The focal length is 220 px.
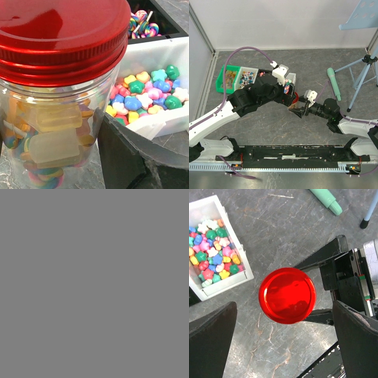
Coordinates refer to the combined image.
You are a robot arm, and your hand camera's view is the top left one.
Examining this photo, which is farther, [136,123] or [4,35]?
[136,123]

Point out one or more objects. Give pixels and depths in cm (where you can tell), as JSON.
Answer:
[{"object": "clear jar", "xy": [52, 136]}, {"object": "red lid", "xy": [48, 24], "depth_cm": 7.4}]

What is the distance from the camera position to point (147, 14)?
41.5 cm

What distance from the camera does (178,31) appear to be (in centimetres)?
36.1

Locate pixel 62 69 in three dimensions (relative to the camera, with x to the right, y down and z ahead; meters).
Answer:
(-0.010, -0.008, 0.069)

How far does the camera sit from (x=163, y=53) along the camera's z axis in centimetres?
35.0

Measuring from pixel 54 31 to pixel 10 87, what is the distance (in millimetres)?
24

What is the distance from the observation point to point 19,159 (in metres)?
0.112

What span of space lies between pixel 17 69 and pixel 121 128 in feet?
0.210

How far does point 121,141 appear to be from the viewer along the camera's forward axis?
9.8cm

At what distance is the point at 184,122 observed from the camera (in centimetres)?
30.6

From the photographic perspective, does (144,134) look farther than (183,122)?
No

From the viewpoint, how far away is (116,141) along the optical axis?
0.350ft

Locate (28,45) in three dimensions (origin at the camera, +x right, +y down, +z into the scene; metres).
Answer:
(-0.020, -0.015, 0.064)

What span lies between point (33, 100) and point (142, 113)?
0.854 feet

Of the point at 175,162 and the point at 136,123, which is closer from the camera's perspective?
the point at 175,162

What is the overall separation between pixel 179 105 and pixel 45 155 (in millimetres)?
268

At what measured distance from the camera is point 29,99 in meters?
0.077
